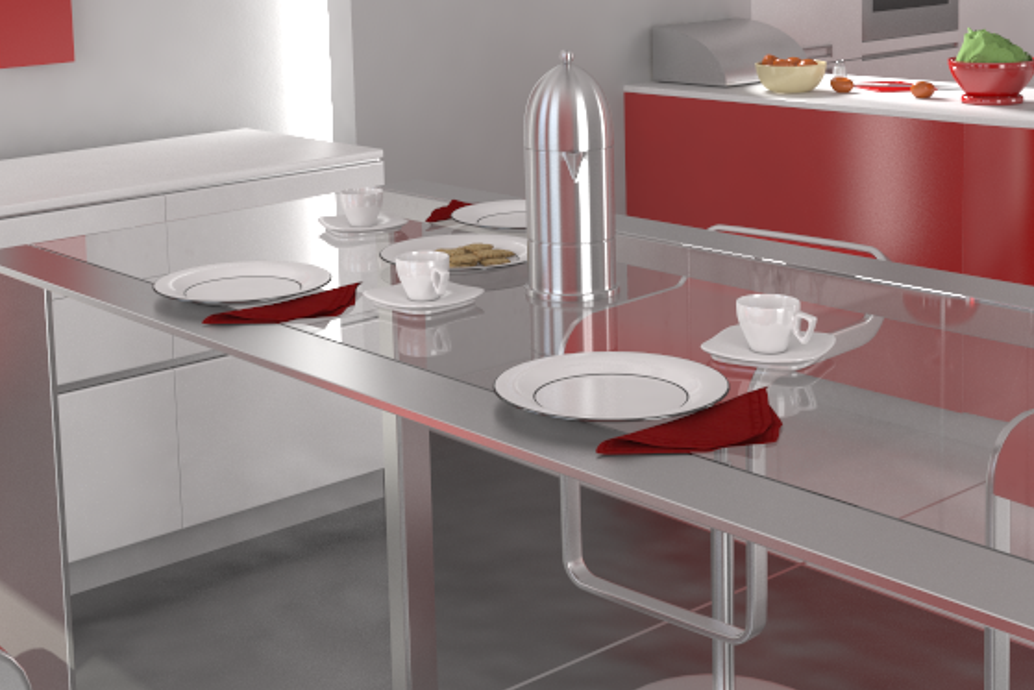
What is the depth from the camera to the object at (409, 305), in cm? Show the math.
Edges: (358, 289), (485, 291)
Physical size parallel to the image plane ≈ 14.7 cm
Apparent size = √((485 − 358)² + (291 − 289)²) = 127 px
Focal length ≈ 1640 px
Depth = focal length × physical size / apparent size = 1640 × 14.7 / 127 = 189.8 cm
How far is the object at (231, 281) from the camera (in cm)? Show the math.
Edges: (153, 287), (330, 276)
Physical size parallel to the image plane ≈ 21.5 cm
Apparent size = √((330 − 153)² + (287 − 276)²) = 177 px
Depth = focal length × physical size / apparent size = 1640 × 21.5 / 177 = 199.2 cm
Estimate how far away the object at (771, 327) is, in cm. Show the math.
Edges: (738, 322), (817, 322)
Physical size parallel to the image plane ≈ 7.8 cm
Apparent size = 817 − 738 = 79 px
Depth = focal length × physical size / apparent size = 1640 × 7.8 / 79 = 161.9 cm
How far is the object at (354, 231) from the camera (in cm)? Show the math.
Edges: (318, 219), (409, 219)
Physical size parallel to the image plane ≈ 13.1 cm
Apparent size = 409 − 318 = 91 px
Depth = focal length × physical size / apparent size = 1640 × 13.1 / 91 = 236.1 cm
